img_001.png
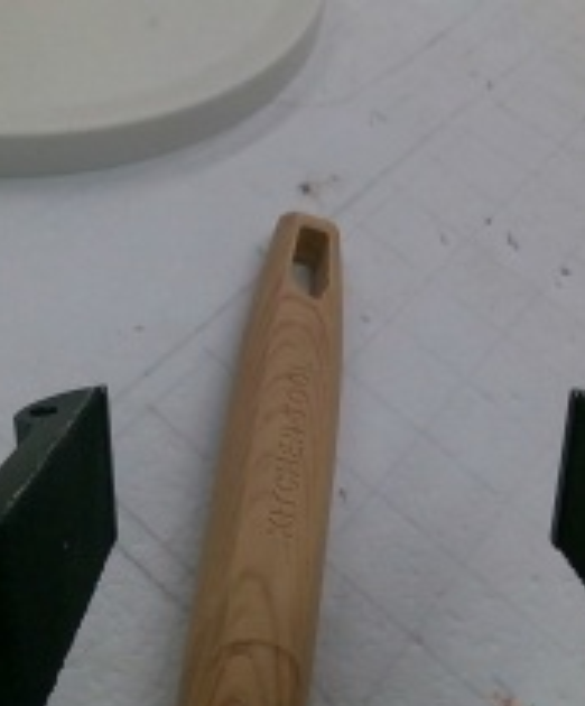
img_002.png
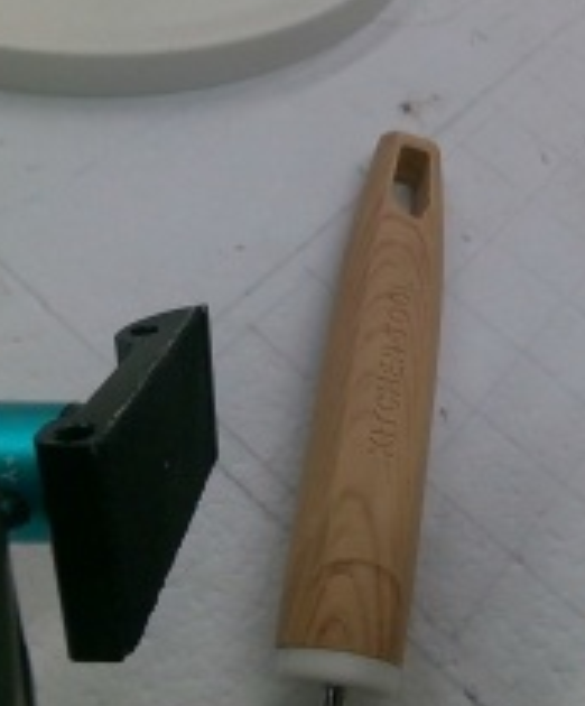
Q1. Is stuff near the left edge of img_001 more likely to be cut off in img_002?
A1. no

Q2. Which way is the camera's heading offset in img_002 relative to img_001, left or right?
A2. left

